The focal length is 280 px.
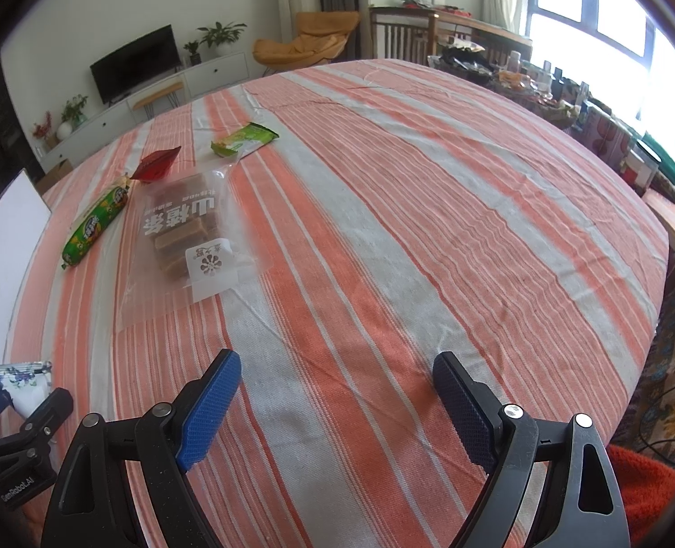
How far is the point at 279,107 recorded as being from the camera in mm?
317

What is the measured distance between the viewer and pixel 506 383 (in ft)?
0.35

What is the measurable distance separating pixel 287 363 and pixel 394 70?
0.57 meters

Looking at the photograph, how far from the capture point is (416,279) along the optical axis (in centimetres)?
14.4

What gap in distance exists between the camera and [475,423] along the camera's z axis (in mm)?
69

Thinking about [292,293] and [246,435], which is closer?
[246,435]

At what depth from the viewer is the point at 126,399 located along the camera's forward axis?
0.11m

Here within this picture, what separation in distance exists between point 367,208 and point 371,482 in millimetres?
158

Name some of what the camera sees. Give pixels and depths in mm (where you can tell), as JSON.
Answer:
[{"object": "light-green packet", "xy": [245, 141], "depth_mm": 239}, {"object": "round table", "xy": [472, 205], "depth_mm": 178}, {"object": "clear bag", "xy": [190, 232]}, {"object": "red bag", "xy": [156, 163], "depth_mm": 196}, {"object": "green pack", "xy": [96, 226]}]

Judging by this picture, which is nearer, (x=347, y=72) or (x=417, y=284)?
(x=417, y=284)

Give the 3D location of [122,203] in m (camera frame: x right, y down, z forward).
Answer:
(-0.216, -0.072, 0.209)

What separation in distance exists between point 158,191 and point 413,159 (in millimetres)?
215

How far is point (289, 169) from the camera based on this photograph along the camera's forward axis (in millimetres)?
216

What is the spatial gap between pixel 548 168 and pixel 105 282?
42.6 centimetres

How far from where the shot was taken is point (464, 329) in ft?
0.41

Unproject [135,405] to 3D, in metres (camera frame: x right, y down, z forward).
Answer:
(-0.109, 0.070, 0.106)

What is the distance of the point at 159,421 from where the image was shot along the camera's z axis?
60 mm

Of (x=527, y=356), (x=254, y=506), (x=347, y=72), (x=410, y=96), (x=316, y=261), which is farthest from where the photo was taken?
(x=347, y=72)
